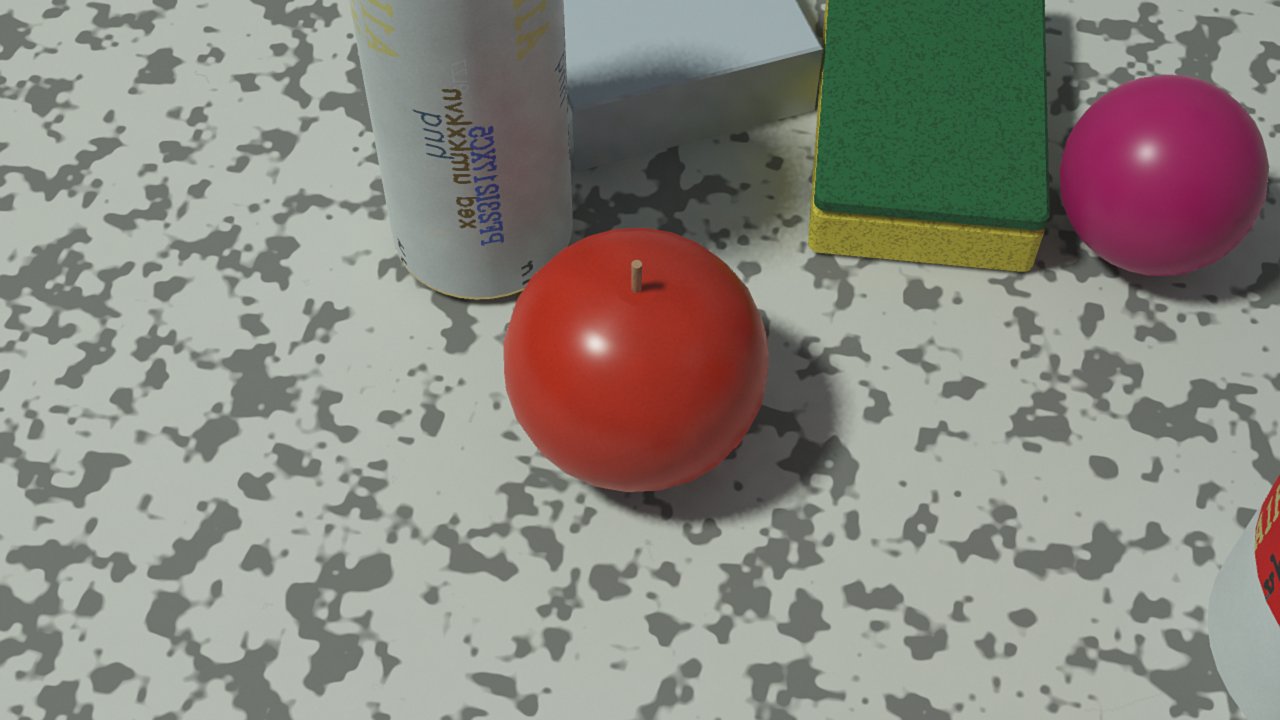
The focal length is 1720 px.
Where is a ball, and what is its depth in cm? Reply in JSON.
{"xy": [1164, 175], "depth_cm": 46.2}
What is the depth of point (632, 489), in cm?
44.0
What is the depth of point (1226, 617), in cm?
42.9
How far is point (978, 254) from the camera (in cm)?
49.9
